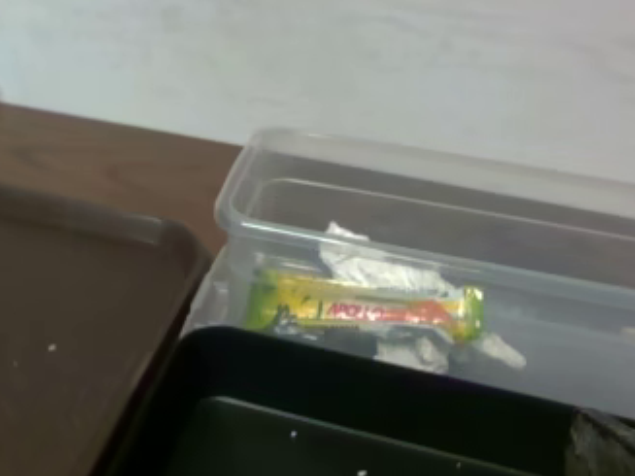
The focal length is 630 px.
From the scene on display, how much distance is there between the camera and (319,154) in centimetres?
41.1

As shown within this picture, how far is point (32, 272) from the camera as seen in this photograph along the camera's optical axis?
0.39 m

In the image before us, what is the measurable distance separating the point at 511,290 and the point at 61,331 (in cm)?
24.6

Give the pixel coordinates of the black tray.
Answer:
(267, 410)

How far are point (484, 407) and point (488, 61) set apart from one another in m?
0.35

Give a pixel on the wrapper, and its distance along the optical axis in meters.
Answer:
(364, 298), 0.335 meters

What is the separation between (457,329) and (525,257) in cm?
10.8

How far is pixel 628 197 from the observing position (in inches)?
16.49

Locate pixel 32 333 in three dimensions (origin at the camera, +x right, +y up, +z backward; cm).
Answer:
(-16.3, -5.4, -34.3)

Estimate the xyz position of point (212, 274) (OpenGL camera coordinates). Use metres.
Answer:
(-0.069, -0.024, -0.405)

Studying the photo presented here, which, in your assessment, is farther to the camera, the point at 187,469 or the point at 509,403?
the point at 509,403

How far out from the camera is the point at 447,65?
0.57m

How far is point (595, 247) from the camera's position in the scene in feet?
1.36

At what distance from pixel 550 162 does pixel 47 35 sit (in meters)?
0.49

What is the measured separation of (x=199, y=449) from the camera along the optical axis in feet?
0.98

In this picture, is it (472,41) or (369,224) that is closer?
(369,224)

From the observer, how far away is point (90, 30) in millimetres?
583

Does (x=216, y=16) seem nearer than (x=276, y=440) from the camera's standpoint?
No

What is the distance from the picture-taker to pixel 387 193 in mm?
418
